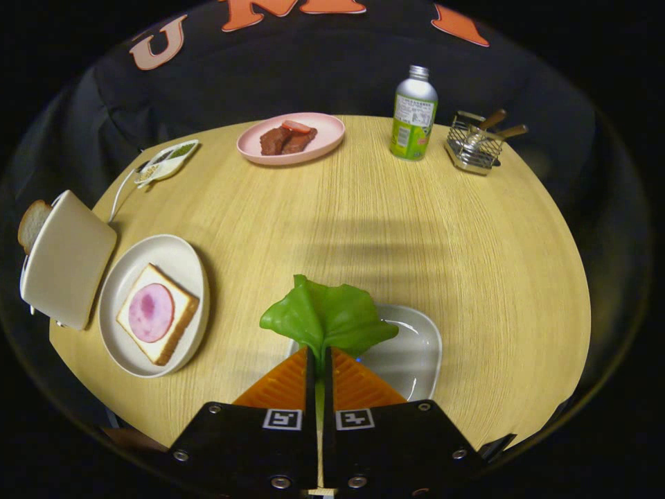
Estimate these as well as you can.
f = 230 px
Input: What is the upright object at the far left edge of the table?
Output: It is a pale toaster with a slice of bread sticking out of it.
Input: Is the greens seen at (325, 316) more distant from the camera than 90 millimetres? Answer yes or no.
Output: Yes.
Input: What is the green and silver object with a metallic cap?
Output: It is a bottle with a green label.
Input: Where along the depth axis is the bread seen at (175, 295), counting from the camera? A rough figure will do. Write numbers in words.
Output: Two hundred four millimetres.
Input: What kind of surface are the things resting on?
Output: A light wood-grain table
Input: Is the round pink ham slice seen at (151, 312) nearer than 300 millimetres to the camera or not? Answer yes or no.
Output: Yes.
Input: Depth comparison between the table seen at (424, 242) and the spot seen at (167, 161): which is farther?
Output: The spot seen at (167, 161).
